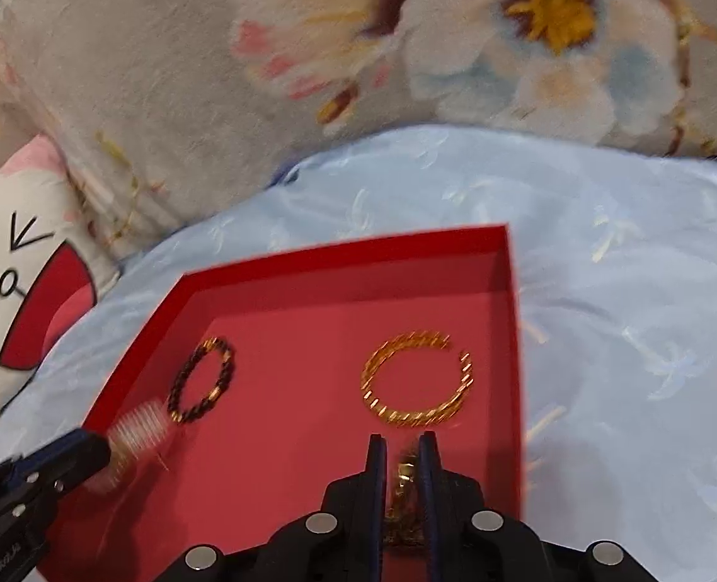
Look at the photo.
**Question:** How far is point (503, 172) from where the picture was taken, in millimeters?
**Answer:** About 262 mm.

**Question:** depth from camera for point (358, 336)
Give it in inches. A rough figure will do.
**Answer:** About 9 in.

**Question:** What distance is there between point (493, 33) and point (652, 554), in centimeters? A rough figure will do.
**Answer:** About 33 cm.

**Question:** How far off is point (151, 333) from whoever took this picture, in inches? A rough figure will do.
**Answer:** About 10 in.

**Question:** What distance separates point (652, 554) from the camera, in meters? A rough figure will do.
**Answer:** About 0.09 m.

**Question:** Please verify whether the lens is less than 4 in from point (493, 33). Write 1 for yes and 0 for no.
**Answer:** 0

